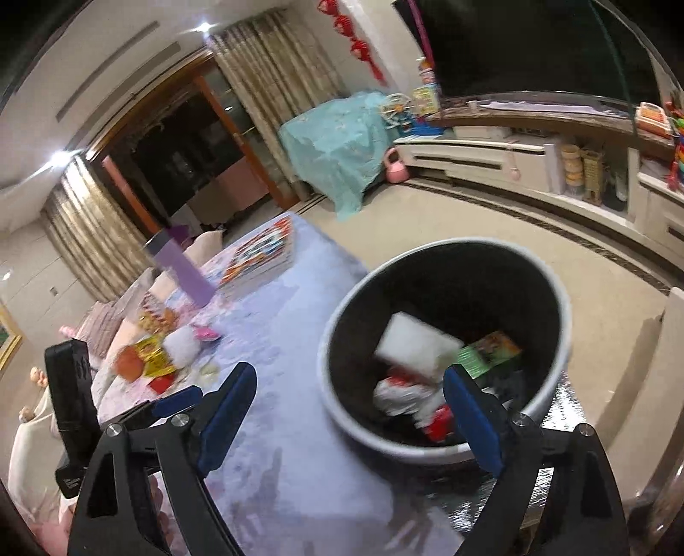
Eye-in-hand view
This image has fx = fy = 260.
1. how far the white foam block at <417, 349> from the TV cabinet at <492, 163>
44.9 inches
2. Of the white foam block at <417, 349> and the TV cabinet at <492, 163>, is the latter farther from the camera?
yep
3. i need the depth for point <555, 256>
28.4 inches
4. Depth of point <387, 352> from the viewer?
10.2 inches
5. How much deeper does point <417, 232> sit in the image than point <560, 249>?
20.9 inches
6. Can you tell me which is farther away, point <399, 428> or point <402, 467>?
point <399, 428>
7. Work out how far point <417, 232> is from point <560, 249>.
27.4 inches
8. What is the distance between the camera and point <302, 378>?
9.2 inches
